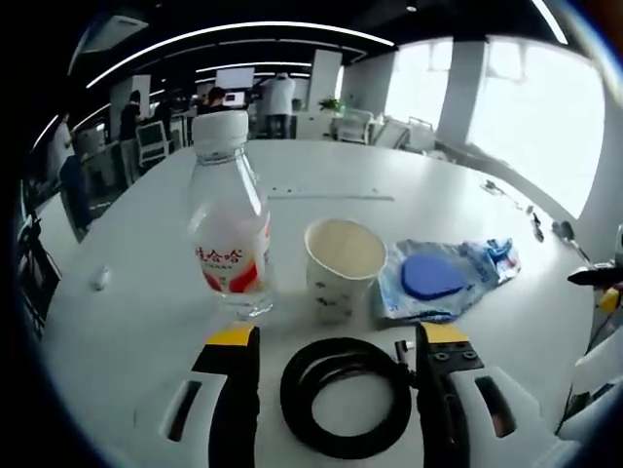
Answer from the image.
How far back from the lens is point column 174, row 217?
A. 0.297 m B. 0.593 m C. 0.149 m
A. 0.297 m
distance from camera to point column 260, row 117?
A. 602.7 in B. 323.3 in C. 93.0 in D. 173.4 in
C. 93.0 in
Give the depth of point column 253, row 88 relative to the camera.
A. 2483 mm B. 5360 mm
A. 2483 mm
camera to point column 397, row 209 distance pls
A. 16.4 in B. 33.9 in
A. 16.4 in
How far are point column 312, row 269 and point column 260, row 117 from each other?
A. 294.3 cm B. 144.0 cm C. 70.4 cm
A. 294.3 cm
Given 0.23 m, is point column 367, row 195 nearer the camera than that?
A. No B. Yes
A. No
